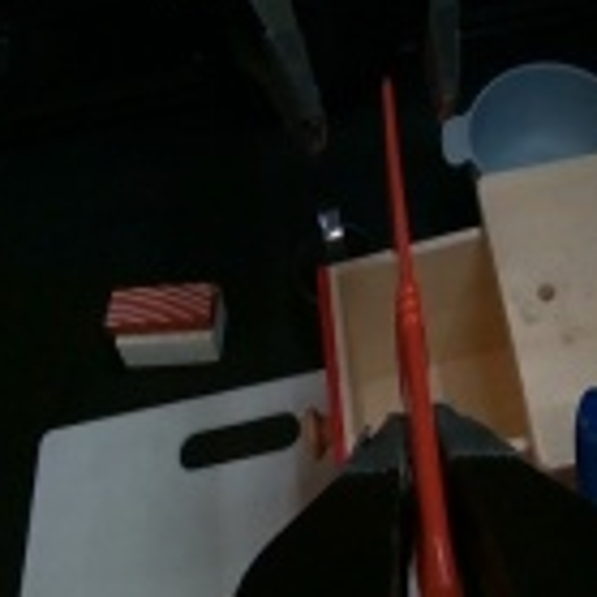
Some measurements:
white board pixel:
<156, 586>
